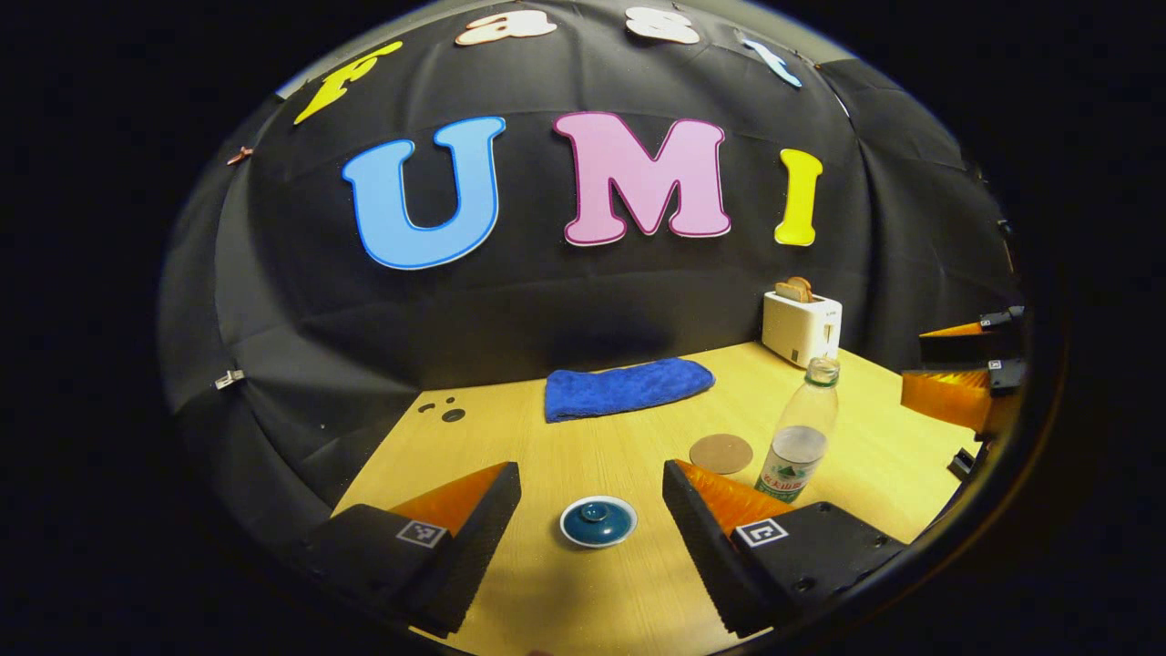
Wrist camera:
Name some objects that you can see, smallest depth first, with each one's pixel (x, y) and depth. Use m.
clear plastic bottle: [803, 430], 0.188 m
blue lidded bowl: [594, 521], 0.238 m
round brown coaster: [716, 453], 0.368 m
blue letter U: [386, 231], 0.419 m
pink letter M: [606, 151], 0.424 m
white toaster: [799, 333], 0.516 m
yellow letter I: [795, 228], 0.543 m
blue towel: [569, 394], 0.560 m

